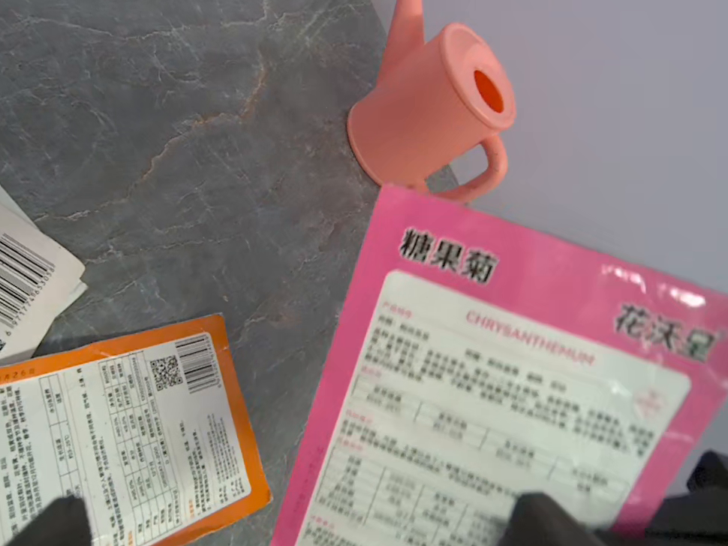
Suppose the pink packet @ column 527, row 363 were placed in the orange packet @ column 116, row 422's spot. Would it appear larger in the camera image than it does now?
No.
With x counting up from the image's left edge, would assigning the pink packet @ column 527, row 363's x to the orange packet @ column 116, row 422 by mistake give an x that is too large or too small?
Too large.
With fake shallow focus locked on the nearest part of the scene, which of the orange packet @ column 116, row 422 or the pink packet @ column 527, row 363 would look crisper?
The pink packet.
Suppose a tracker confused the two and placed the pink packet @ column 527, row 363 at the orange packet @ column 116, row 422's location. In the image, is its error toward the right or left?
Left.
